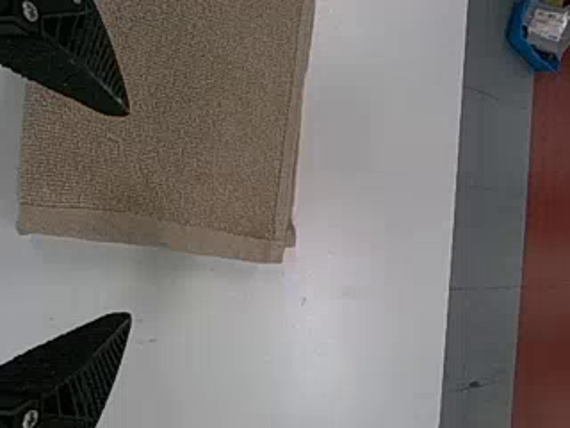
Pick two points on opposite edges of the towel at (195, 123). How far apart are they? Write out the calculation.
Actual size: about 16.5 cm
Edges: (26, 109), (300, 132)
Size in the image = sqrt((300 - 26)^2 + (132 - 109)^2) = 275 px
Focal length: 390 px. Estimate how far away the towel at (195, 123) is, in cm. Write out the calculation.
Depth = focal length * actual size / size in the image = 390 * 16.5 / 275 = 23.4 cm
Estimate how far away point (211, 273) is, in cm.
25.8
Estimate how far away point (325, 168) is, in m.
0.298
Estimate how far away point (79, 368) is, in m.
0.130
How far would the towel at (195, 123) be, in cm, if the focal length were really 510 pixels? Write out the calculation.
Depth = focal length * actual size / size in the image = 510 * 16.5 / 275 = 30.6 cm
